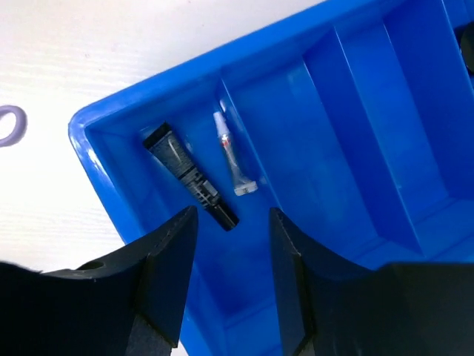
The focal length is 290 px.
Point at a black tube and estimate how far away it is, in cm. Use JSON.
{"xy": [185, 170], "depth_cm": 23.1}
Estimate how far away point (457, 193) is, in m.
0.271
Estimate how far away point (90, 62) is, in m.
0.225
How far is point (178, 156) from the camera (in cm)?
22.8
